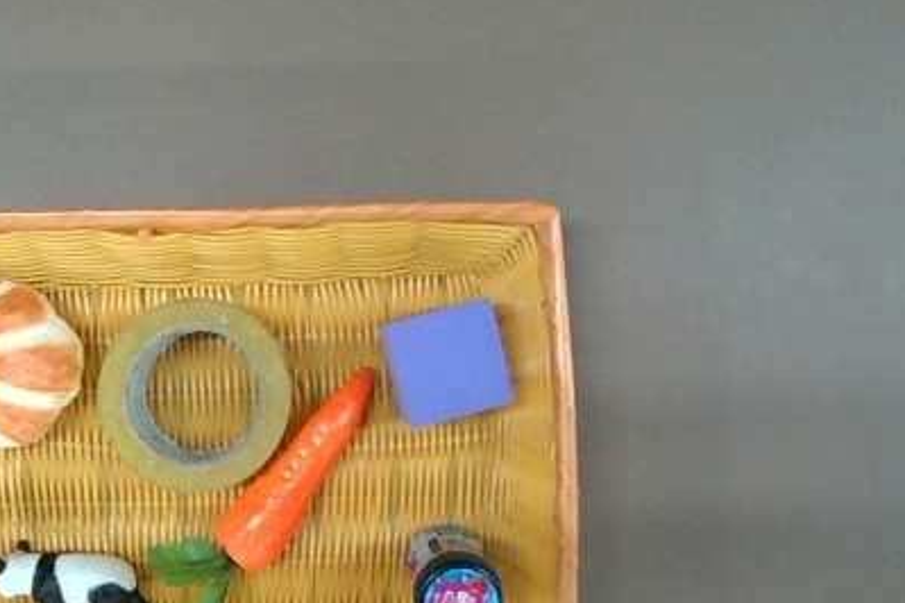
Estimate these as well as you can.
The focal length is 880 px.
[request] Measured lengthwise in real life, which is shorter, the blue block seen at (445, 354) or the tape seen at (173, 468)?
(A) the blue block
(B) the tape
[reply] A
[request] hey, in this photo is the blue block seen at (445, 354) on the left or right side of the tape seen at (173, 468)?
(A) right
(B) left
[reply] A
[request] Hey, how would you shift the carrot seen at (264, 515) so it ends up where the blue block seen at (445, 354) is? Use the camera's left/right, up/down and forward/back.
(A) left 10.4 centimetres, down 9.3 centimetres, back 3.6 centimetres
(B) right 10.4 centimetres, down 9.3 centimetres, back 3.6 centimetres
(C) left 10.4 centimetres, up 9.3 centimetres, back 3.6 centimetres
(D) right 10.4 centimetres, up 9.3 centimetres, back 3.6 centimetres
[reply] D
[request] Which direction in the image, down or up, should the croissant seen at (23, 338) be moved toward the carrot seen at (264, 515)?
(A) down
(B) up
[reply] A
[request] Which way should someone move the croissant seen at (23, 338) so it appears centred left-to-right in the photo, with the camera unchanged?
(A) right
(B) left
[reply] A
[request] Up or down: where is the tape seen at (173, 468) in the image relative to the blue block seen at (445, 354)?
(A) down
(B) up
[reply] A
